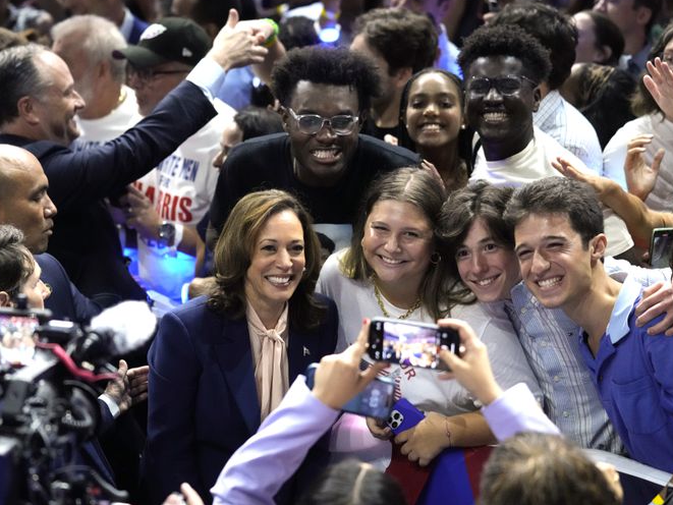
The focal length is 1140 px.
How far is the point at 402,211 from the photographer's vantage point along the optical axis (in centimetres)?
380

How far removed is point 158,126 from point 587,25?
110 inches

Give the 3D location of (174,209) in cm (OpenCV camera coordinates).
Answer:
(-75, -20, 524)

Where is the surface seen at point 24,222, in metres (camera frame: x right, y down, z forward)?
(-1.12, -0.11, 4.08)

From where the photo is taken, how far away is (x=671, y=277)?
343 centimetres

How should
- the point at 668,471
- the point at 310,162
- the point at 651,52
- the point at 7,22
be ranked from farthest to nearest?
1. the point at 7,22
2. the point at 651,52
3. the point at 310,162
4. the point at 668,471

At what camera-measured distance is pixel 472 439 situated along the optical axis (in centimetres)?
356

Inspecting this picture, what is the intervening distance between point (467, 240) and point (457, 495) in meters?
0.83

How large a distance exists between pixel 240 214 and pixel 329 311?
0.43 m

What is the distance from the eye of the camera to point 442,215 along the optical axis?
3.81 metres

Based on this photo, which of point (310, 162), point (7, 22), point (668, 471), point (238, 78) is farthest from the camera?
point (7, 22)

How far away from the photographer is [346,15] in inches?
286

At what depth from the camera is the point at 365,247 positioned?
12.6 ft

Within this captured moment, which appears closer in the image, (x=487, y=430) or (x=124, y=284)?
(x=487, y=430)

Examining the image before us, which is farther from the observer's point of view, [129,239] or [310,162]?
[129,239]

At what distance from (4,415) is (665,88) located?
10.0ft

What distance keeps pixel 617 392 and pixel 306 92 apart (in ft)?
5.61

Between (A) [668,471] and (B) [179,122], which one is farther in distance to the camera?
(B) [179,122]

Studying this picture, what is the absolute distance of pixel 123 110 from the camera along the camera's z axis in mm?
5637

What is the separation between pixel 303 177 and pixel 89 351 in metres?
2.09

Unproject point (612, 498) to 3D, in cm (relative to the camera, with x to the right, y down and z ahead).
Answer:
(54, 48, 222)

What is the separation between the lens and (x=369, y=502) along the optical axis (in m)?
2.32

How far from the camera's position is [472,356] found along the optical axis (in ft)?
8.61
